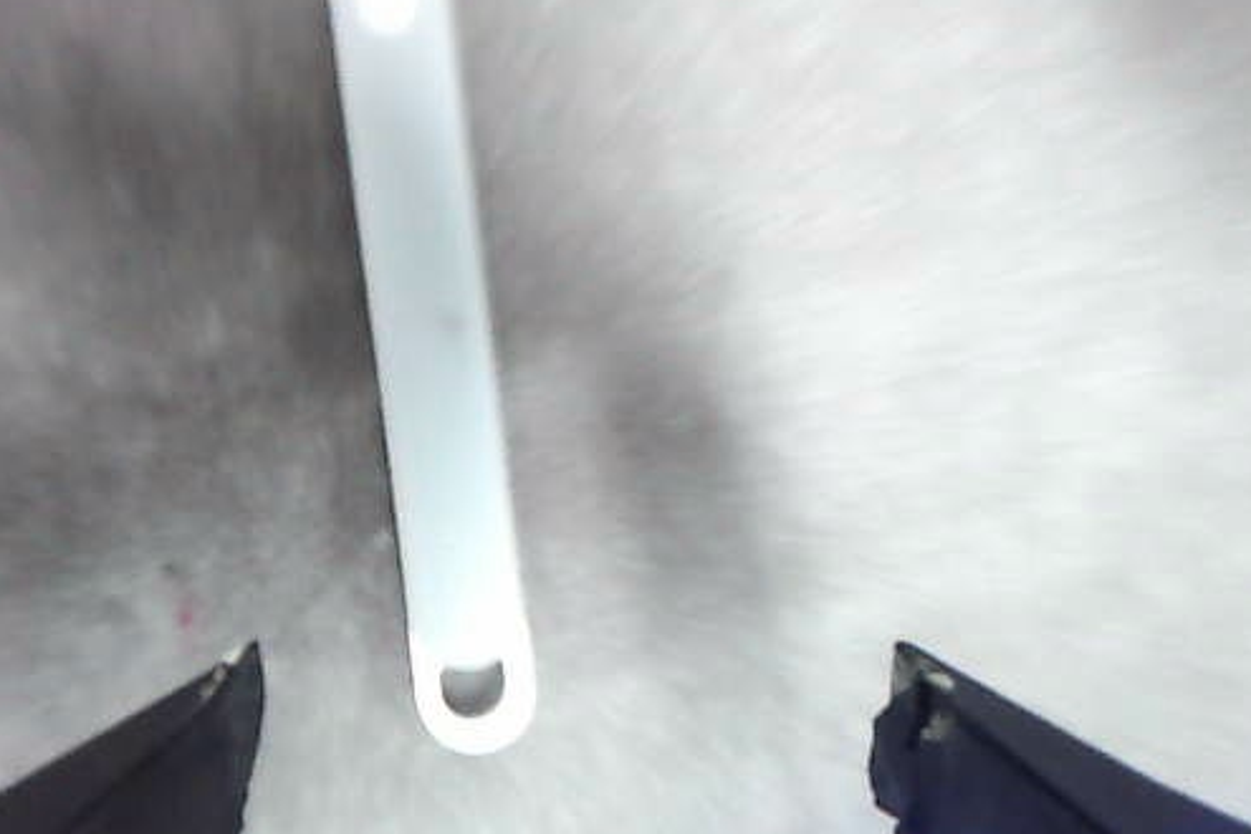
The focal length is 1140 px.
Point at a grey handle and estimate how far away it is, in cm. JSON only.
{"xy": [433, 302], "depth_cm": 18.5}
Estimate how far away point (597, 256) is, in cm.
20.9
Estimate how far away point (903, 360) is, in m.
0.23
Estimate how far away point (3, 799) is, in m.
0.10
